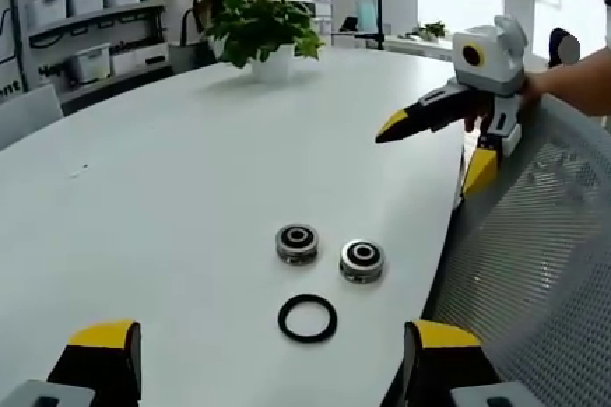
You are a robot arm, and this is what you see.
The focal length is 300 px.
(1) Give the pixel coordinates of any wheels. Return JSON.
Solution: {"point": [295, 244]}
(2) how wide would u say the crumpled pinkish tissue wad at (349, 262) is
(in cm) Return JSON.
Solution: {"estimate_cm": null}
